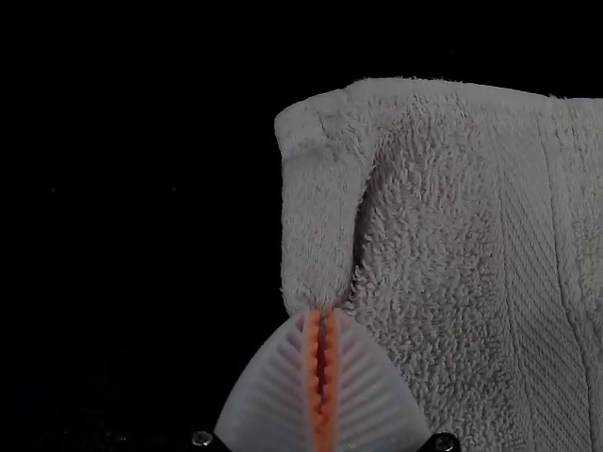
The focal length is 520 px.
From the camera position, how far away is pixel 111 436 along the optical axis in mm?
107
